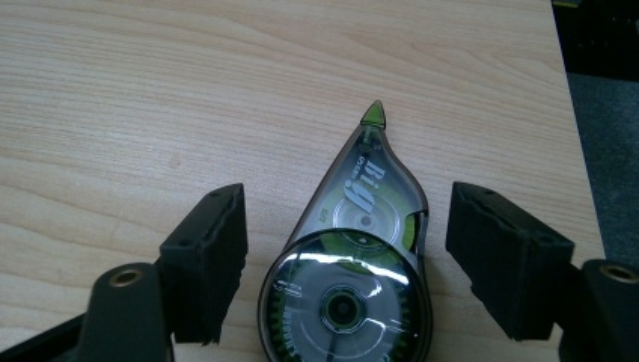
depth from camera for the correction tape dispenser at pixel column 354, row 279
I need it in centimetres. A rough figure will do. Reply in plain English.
The range from the camera to the correction tape dispenser at pixel column 354, row 279 is 9cm.
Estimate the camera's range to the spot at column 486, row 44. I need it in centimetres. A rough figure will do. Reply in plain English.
The distance between the lens and the spot at column 486, row 44 is 16cm.
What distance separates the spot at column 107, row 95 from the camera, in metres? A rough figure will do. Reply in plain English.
Looking through the camera, the spot at column 107, row 95 is about 0.14m away.
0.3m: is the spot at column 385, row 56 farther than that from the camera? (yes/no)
No
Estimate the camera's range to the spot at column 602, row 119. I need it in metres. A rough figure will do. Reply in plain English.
The spot at column 602, row 119 appears at a camera distance of 1.08m.
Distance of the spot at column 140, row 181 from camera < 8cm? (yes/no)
No
